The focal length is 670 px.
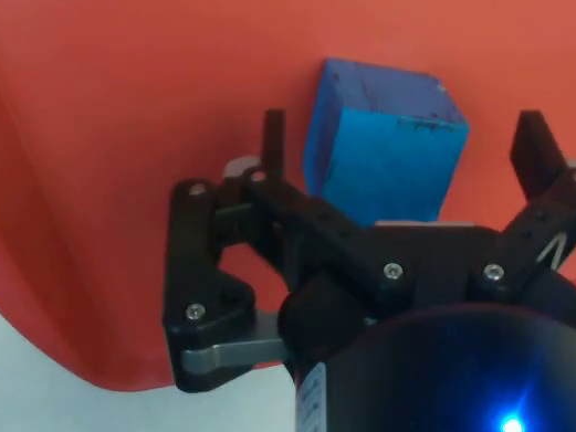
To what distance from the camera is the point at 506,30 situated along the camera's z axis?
27.4 centimetres

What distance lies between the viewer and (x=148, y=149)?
29.4 centimetres

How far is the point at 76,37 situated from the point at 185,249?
0.461 feet

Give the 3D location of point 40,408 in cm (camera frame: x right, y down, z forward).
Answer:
(-13.7, 10.7, 38.1)

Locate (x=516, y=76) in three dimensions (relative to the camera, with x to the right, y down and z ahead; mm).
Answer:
(98, -60, 286)

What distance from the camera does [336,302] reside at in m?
0.14

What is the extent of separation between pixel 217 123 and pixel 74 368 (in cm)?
14.1

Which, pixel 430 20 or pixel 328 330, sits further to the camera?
pixel 430 20

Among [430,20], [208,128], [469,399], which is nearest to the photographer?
[469,399]

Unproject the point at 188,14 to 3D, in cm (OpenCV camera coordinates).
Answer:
(-3.8, -7.8, 26.3)

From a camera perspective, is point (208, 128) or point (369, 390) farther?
point (208, 128)

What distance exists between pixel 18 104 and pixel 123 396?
179 mm

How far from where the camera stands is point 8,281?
0.29m

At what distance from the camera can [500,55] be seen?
0.920ft

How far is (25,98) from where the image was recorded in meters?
0.28

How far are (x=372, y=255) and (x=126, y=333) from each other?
240mm

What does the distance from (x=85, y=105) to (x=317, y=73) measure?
0.10 m

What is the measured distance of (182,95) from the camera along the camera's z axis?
0.922ft

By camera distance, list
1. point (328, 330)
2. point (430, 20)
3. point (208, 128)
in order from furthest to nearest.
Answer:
point (208, 128), point (430, 20), point (328, 330)

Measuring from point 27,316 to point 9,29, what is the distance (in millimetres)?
125

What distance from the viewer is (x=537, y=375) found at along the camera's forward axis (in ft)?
0.35

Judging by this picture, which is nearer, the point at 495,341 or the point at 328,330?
the point at 495,341

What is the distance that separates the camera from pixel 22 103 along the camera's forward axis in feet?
0.91
